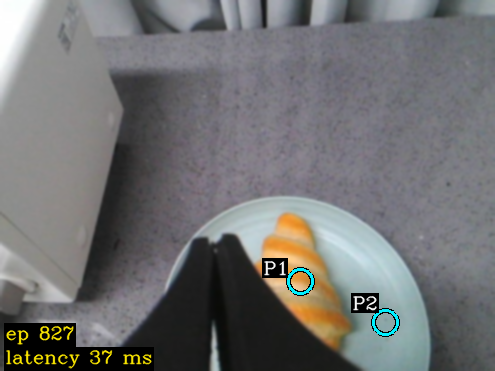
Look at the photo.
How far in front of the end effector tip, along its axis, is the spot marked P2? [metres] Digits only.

0.177

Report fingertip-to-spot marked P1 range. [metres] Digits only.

0.228

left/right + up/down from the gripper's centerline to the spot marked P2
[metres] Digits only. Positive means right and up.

0.133, -0.176

